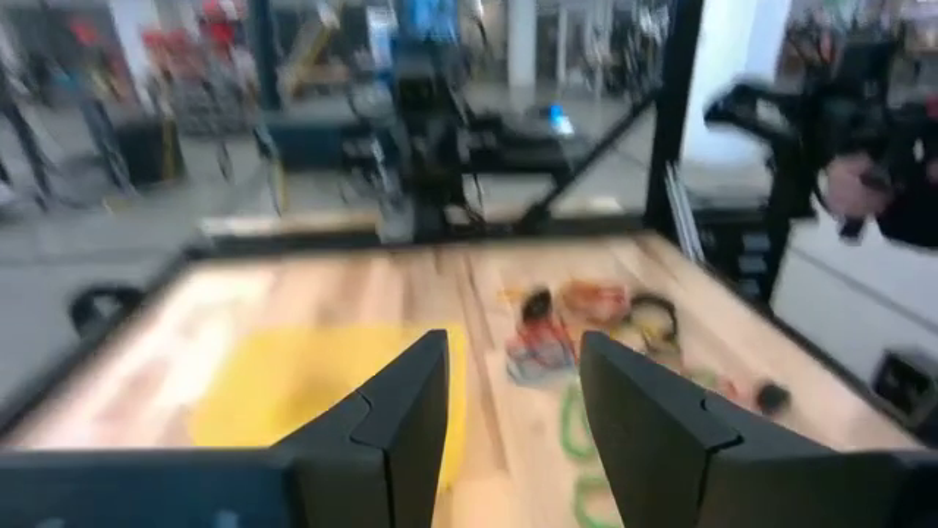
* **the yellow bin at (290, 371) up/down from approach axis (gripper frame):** down 14.6 centimetres
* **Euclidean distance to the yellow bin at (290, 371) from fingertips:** 30.7 centimetres
